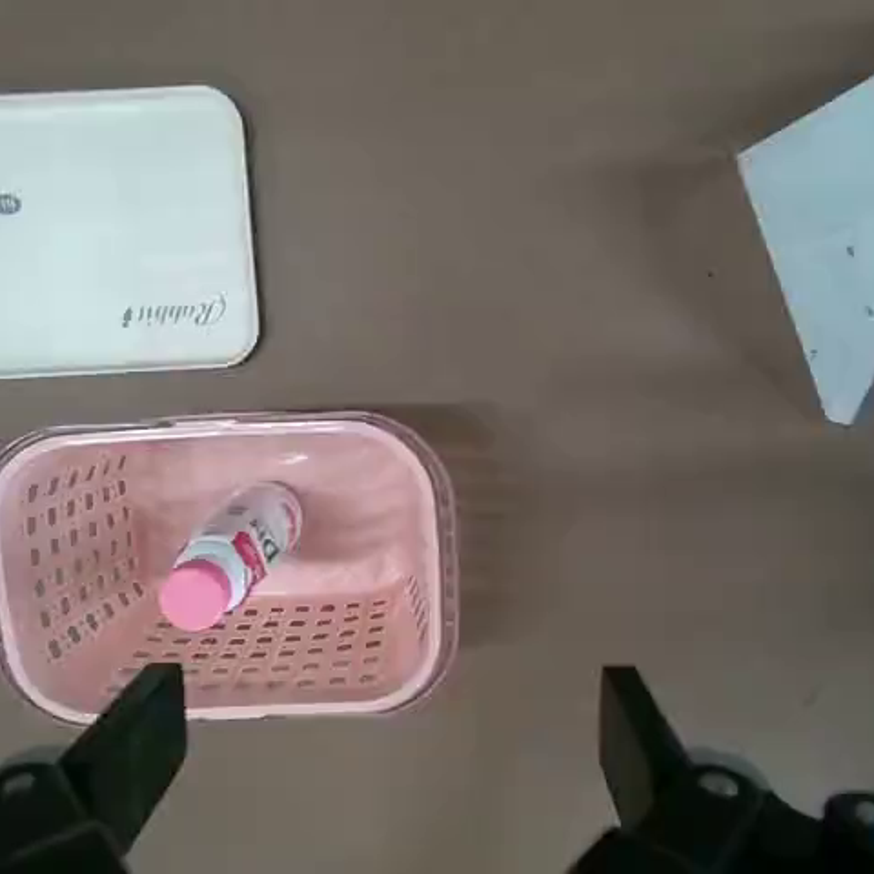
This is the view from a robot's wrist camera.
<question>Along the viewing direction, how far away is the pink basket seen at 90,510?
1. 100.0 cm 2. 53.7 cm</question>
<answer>2.</answer>
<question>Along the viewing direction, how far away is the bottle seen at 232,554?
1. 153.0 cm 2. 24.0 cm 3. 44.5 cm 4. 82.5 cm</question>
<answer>3.</answer>
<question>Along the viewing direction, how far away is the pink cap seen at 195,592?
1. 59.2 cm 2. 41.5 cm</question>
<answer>2.</answer>
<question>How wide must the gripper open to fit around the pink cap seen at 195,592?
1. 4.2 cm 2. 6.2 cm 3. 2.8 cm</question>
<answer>1.</answer>
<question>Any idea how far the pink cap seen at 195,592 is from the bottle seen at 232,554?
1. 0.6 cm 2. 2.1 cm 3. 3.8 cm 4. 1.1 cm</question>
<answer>3.</answer>
